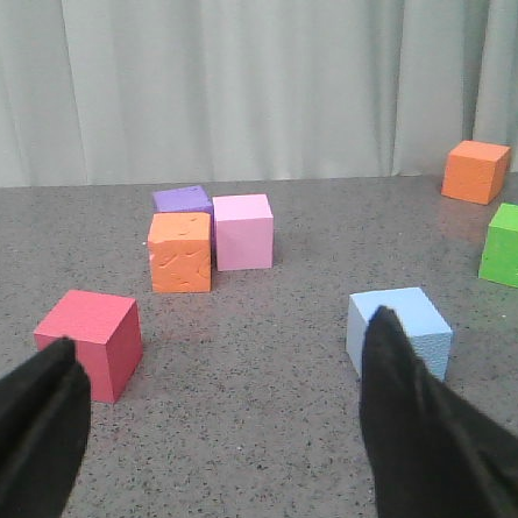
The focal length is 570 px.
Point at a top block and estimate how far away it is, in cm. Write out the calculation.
Position in the image: (477, 163)
Opposite edges: (470, 200), (482, 142)
Apparent size = √((482 - 470)² + (200 - 142)²) = 59 px
True size ≈ 7.9 cm
Depth = focal length · true size / apparent size = 570 · 7.9 / 59 = 76.3 cm
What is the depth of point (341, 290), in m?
0.58
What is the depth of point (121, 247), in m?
0.67
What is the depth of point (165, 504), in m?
0.37
